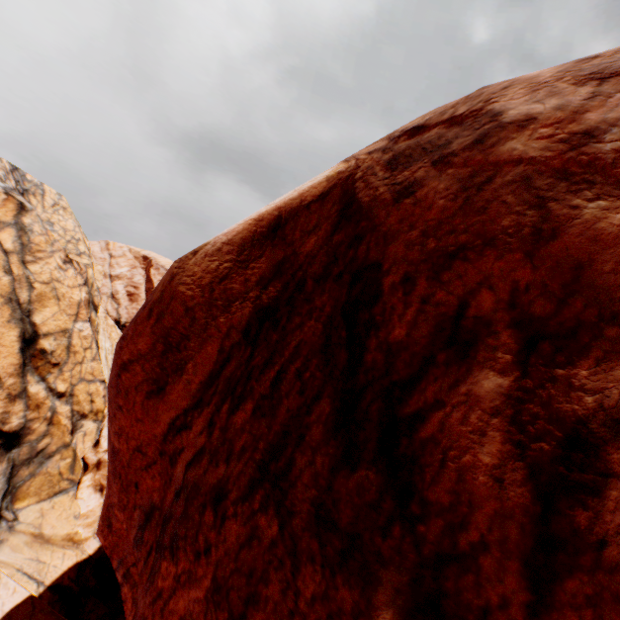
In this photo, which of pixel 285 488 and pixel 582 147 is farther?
pixel 285 488

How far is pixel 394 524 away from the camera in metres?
1.54

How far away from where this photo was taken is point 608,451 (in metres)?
1.27

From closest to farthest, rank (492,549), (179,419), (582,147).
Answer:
(492,549)
(582,147)
(179,419)

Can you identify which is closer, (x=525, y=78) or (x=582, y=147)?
(x=582, y=147)

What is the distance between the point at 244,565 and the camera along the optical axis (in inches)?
82.1

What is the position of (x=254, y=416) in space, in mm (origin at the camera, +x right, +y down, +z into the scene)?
(-420, 809, 2398)

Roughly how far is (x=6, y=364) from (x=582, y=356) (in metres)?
22.5

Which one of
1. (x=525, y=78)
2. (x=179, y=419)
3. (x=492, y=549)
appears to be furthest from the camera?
(x=179, y=419)

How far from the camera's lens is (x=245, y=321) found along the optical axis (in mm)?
2802

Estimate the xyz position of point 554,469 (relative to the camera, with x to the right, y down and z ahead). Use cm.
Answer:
(102, 66, 131)

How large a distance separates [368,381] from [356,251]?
3.00 ft

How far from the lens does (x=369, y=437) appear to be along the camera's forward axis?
1.81 m

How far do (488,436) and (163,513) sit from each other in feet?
10.1

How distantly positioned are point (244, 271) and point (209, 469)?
1682 millimetres

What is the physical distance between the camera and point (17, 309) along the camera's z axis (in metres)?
16.8

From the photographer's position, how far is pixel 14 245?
675 inches

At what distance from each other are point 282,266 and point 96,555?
75.3 ft

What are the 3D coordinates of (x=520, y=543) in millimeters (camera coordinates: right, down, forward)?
(868, 961, 1301)

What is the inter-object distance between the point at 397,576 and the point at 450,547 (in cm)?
30

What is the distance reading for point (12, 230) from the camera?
674 inches

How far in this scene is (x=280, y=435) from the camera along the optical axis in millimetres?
2206

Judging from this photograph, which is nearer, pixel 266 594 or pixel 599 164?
pixel 599 164
